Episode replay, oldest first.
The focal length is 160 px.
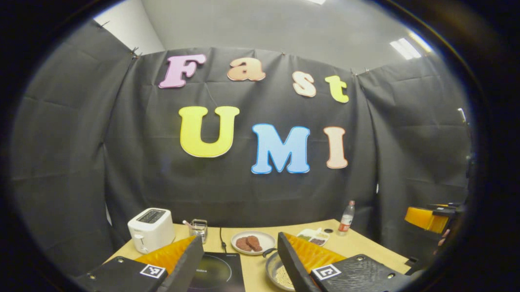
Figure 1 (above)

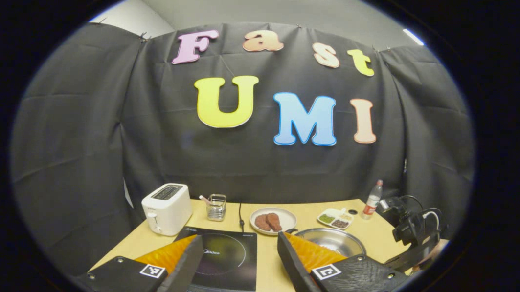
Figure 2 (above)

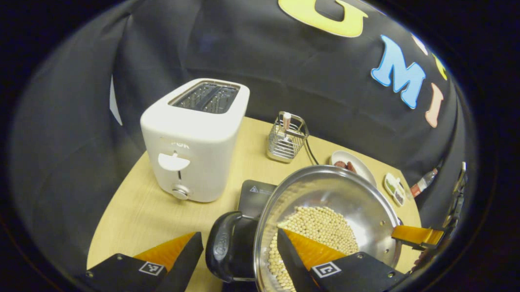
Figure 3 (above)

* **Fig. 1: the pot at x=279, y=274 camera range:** 38.5 cm
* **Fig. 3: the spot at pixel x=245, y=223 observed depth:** 20.1 cm
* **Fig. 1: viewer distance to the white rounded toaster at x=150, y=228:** 39.2 cm
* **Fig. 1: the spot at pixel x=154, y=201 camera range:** 75.4 cm
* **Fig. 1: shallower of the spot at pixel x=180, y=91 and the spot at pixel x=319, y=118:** the spot at pixel x=180, y=91
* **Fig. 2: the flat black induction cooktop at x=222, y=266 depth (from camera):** 30.5 cm
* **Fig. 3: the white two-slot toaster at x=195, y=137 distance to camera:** 15.6 cm
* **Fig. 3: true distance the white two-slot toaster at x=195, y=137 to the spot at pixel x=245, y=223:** 15.5 cm
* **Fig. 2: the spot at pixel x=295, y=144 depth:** 87.2 cm
